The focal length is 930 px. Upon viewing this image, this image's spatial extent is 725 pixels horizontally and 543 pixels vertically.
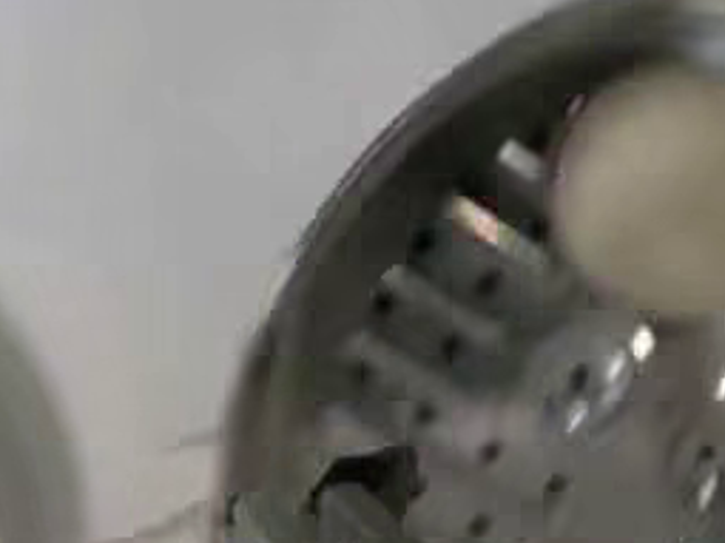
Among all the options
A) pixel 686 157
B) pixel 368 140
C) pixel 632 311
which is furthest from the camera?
pixel 368 140

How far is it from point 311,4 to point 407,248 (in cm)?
18.0

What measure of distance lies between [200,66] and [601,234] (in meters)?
0.230

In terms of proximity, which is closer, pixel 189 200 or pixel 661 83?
pixel 661 83

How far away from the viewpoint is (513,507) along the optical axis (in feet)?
0.988

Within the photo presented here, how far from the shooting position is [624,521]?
0.300 m

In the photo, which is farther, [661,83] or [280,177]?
[280,177]

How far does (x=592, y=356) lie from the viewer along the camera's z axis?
0.960 feet

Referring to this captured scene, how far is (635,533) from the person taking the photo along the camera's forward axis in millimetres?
300

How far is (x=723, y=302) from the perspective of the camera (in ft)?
0.865

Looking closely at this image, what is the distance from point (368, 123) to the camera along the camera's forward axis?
43.1cm

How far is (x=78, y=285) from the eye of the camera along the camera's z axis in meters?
0.441

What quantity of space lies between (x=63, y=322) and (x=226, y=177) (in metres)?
0.095

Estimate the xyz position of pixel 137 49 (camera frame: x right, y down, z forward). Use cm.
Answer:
(-9.4, -9.6, 42.9)

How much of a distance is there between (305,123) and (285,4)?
53 mm

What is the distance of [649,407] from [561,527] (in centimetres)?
4.9

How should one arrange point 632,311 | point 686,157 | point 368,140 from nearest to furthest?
point 686,157 < point 632,311 < point 368,140

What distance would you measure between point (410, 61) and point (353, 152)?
49 millimetres

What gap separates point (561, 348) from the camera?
0.293 m

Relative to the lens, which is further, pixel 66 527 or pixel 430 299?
pixel 66 527

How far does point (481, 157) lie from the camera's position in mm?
285

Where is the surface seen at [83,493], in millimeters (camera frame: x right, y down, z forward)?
(-121, 99, 453)

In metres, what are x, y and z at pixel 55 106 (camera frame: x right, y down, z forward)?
(-0.128, -0.071, 0.432)
